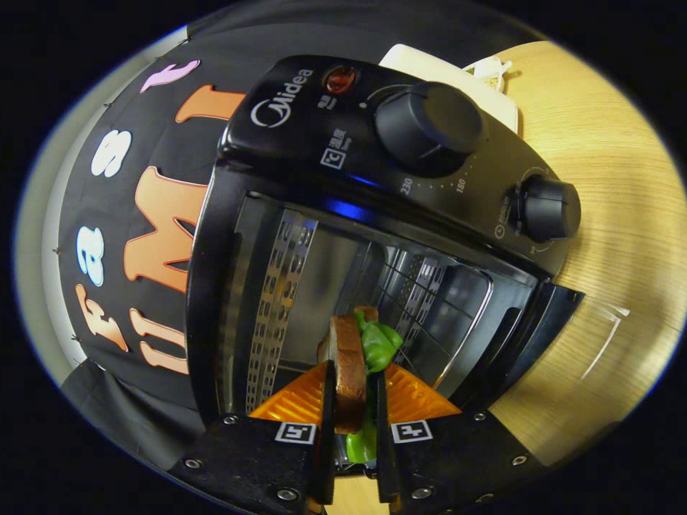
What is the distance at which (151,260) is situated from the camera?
46.4 cm

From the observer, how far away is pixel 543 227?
75 millimetres

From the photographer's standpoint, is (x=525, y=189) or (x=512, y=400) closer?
(x=525, y=189)

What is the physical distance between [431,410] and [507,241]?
0.292 ft

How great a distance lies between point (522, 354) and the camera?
0.100 metres

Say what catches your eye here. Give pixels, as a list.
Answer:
- sandwich (352,364)
- black toaster oven (287,135)
- wooden table (610,186)

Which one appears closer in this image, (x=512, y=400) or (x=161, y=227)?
(x=512, y=400)

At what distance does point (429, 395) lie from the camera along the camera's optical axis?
0.086 metres

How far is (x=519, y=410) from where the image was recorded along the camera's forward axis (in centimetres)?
9.1

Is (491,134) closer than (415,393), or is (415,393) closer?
(491,134)

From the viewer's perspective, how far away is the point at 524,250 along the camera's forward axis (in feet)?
0.278

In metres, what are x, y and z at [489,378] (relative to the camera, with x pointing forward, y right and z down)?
(0.114, 0.097, 0.092)

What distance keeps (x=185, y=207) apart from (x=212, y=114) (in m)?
0.287

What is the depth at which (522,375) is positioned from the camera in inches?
4.03

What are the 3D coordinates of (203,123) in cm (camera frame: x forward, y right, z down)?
(41.4, -35.5, -39.1)

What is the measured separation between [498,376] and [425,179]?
5.70 inches

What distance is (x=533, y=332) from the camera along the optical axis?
0.322 feet

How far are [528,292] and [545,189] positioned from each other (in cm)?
7.5
